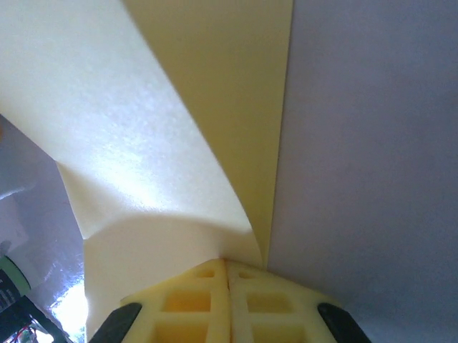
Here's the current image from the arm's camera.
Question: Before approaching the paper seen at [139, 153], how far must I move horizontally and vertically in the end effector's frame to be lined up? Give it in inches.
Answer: 1.1 inches to the left / 1.5 inches up.

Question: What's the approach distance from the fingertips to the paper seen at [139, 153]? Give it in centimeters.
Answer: 1.1 centimeters.

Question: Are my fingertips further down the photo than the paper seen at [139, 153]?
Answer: Yes.

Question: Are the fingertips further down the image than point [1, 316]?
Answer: No.

